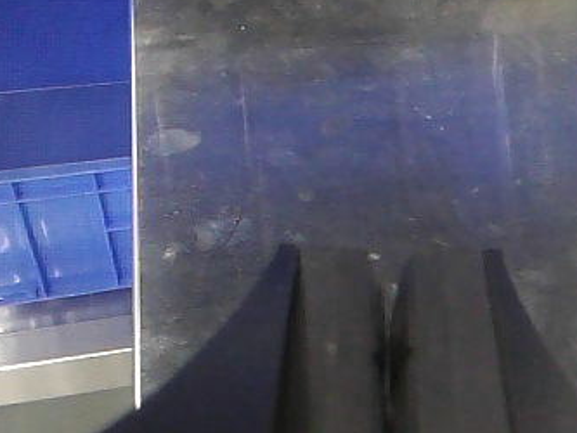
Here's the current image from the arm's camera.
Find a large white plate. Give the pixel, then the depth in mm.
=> There isn't a large white plate in this view.
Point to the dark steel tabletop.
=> <555, 139>
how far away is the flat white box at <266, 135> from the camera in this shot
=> I don't see a flat white box.
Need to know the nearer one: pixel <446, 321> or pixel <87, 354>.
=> pixel <446, 321>
